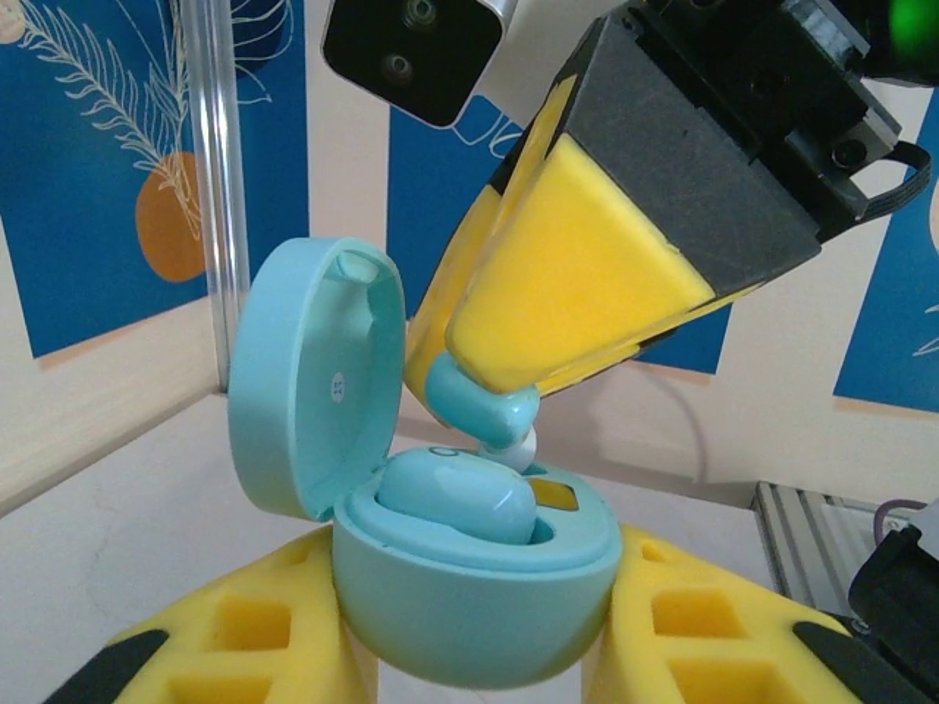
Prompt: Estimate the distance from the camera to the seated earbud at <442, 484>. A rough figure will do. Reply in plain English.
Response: It's roughly 77 millimetres from the lens.

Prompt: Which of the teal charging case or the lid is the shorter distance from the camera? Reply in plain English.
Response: Closer: the teal charging case

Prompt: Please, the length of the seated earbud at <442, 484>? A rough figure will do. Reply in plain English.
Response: Estimated 22 millimetres.

